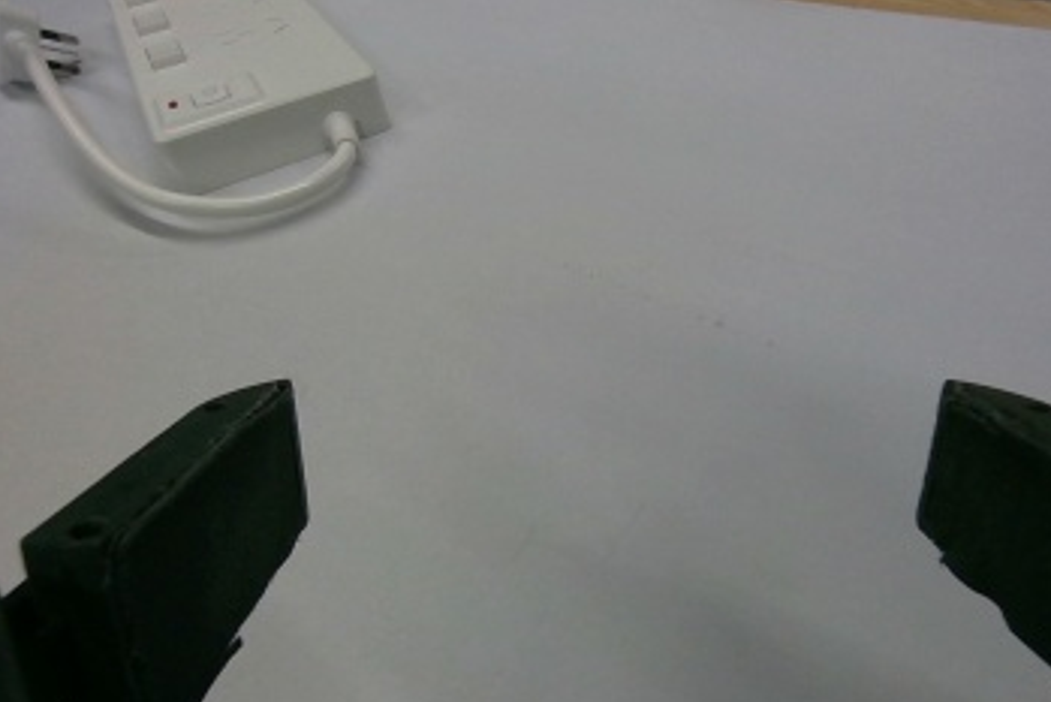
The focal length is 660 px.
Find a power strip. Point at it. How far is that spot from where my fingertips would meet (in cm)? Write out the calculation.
Where the fingertips would meet: pixel (601, 396), depth ≈ 11.2 cm
Power strip: pixel (248, 70), depth ≈ 26.4 cm
Ahead = object depth - fingertip depth = 26.4 - 11.2 = 15.2 cm
Right of the fingertips ≈ -13.1 cm
Down from the fingertips ≈ -12.3 cm
Straight-line distance = √(ahead² + right² + down²) = √(15.2² + (-13.1)² + (-12.3)²) = 23.5 cm
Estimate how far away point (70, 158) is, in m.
0.276
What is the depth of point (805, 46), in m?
0.296
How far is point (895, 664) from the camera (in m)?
0.123
